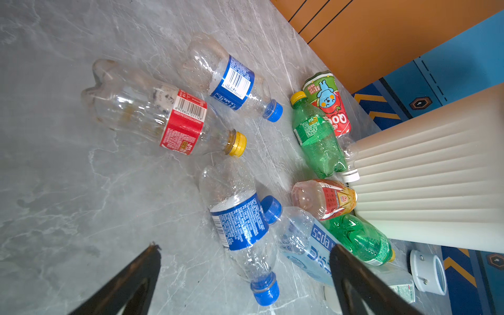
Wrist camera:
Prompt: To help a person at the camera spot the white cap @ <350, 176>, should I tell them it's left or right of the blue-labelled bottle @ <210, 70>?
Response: Right.

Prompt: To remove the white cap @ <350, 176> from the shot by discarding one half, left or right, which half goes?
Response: Right.

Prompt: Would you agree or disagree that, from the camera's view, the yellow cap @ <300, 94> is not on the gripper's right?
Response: Disagree.

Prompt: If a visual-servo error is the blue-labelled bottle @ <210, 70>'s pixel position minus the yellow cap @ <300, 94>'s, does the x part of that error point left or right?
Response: Left.

